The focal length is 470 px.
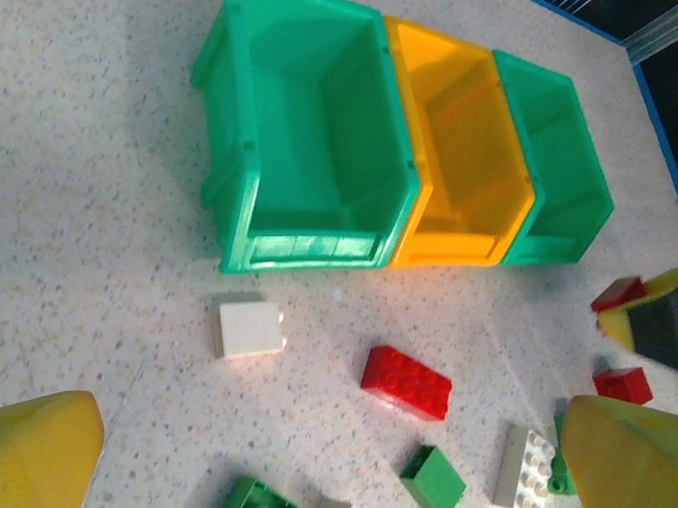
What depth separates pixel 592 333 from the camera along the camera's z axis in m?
0.497

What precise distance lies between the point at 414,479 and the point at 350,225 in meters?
0.181

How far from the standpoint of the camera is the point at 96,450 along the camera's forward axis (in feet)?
0.299

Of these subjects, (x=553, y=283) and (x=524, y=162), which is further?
(x=553, y=283)

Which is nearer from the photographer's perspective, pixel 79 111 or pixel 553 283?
pixel 79 111

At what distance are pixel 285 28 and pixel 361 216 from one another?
0.143 m

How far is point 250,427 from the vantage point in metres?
0.278

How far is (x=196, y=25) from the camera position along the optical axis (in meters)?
0.341

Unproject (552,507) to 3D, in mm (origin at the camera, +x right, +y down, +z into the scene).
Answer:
(177, 211, 391)

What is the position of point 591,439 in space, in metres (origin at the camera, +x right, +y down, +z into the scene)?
(0.046, 0.034, 0.085)

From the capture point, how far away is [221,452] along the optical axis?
0.265 m

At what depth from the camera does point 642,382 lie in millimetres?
462

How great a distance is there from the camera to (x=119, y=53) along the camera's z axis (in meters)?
0.301

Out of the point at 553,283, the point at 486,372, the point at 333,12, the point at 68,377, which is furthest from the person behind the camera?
the point at 553,283

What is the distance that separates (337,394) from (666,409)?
1.417 feet

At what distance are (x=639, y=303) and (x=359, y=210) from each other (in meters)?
0.216

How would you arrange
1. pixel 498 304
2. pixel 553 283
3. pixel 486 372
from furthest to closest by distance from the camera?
pixel 553 283 → pixel 498 304 → pixel 486 372

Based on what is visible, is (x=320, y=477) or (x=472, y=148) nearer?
(x=320, y=477)

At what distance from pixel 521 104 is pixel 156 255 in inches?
15.45

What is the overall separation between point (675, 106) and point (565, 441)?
0.915 m

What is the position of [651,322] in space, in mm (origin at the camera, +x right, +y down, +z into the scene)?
(225, 49, 341)

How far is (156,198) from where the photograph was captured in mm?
287

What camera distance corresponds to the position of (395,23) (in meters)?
0.338
